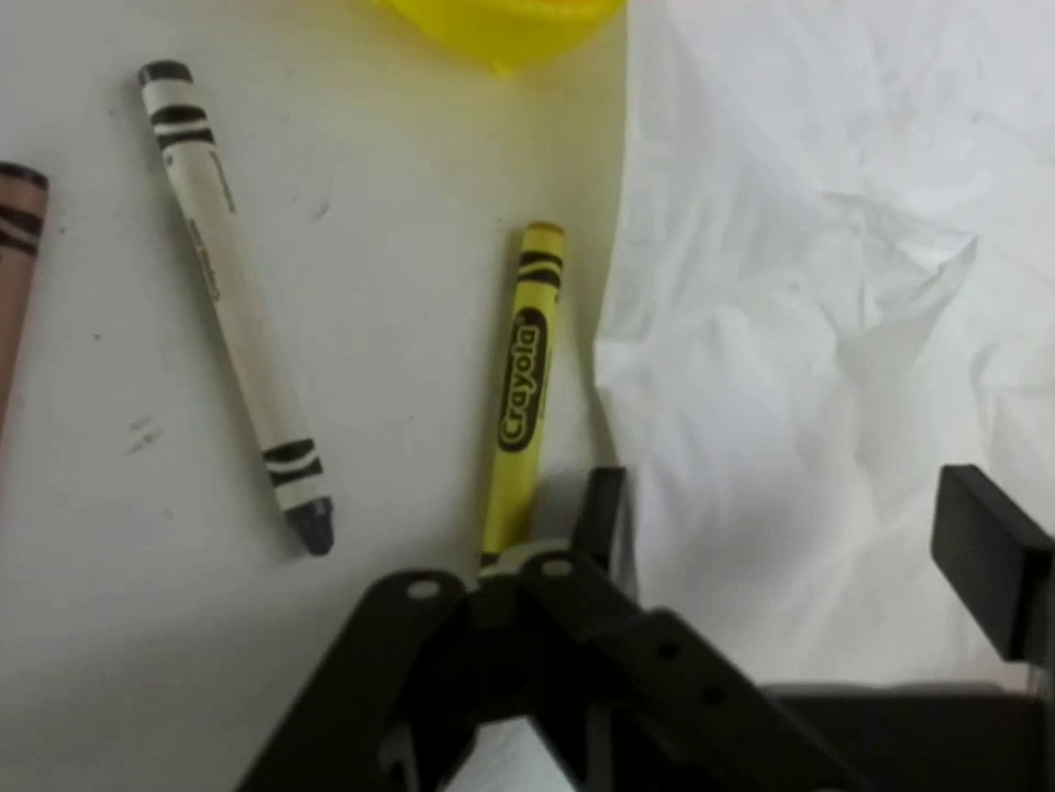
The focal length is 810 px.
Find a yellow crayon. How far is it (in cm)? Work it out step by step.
Position in the image: (542, 245)
Opposite edges: (505, 550), (544, 224)
Size in the image = √((544 - 505)² + (550 - 224)²) = 328 px
True size ≈ 6.6 cm
Distance from the camera = focal length · true size / size in the image = 810 · 6.6 / 328 = 16.3 cm
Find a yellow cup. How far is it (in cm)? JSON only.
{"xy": [508, 34], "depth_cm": 14.7}
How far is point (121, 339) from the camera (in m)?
0.138
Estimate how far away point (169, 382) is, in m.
0.140
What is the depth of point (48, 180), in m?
0.137
